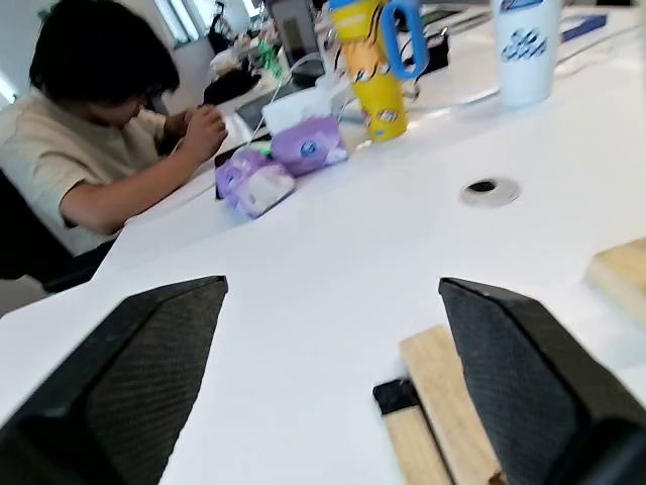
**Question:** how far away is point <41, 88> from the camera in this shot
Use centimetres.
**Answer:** 69.7 centimetres

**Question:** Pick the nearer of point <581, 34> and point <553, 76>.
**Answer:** point <553, 76>

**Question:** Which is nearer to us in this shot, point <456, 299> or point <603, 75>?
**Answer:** point <456, 299>

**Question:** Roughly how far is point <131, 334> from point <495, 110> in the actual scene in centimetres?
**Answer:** 56.2 centimetres

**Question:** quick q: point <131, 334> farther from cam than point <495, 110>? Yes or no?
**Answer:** no

